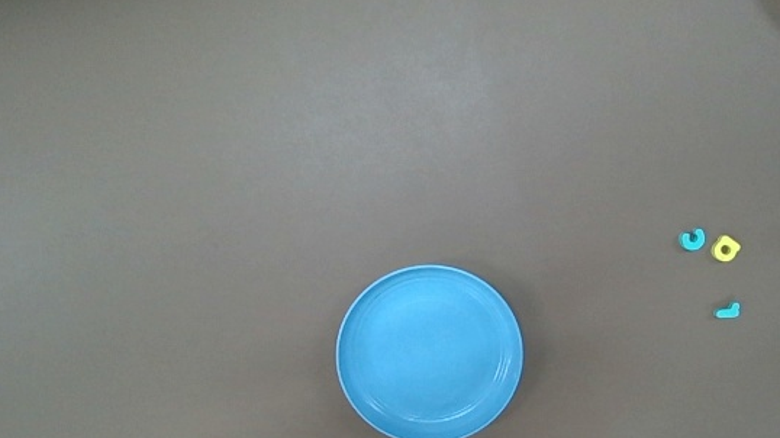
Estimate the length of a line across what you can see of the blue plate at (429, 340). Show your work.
Physical size ≈ 19.7 cm
Edge pixels: (337, 355), (522, 355)
Size in pixels = 522 − 337 = 185 px
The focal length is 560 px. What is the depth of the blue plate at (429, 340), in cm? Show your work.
Distance from the camera = focal length × physical size ÷ size in pixels = 560 × 19.7 ÷ 185 = 59.6 cm
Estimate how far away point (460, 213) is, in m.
0.592
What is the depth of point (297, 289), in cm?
60.3
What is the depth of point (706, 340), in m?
0.624
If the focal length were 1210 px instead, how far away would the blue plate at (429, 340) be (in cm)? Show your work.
Distance from the camera = focal length × physical size ÷ size in pixels = 1210 × 19.7 ÷ 185 = 128.8 cm
